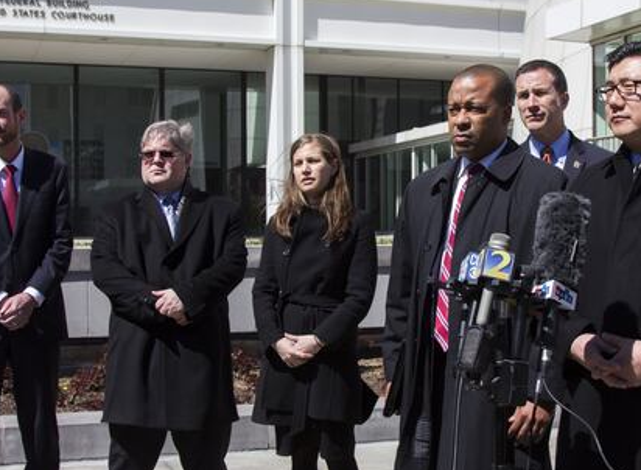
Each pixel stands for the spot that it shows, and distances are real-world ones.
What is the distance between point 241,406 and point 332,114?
76.7ft

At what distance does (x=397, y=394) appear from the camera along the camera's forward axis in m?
4.17

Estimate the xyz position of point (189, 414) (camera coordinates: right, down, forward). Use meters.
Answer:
(-0.63, 0.86, 5.08)

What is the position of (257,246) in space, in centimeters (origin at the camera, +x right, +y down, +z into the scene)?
(-77, 14, 1307)

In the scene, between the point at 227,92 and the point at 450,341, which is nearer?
the point at 450,341

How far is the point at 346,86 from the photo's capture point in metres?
31.2

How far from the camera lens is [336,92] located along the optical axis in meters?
31.2

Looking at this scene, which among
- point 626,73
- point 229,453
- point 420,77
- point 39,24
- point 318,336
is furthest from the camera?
point 420,77

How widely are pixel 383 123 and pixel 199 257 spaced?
26.7 m

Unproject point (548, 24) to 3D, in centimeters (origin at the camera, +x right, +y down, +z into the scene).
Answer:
(367, -339, 1717)

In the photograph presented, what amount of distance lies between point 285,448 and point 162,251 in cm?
114

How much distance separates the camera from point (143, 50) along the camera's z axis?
27669mm

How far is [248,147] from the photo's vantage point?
30175mm

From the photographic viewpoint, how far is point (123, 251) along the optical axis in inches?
208

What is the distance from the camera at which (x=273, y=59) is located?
1089 inches

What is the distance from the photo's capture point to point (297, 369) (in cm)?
507

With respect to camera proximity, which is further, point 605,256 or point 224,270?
point 224,270

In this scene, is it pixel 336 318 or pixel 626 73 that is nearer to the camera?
pixel 626 73

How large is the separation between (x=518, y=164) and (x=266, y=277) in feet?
5.38

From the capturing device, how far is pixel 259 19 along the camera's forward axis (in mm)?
27565

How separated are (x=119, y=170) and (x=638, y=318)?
27.0 metres

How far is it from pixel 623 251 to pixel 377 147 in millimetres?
26360

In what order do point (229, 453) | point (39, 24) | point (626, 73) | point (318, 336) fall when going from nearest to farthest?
point (626, 73)
point (318, 336)
point (229, 453)
point (39, 24)
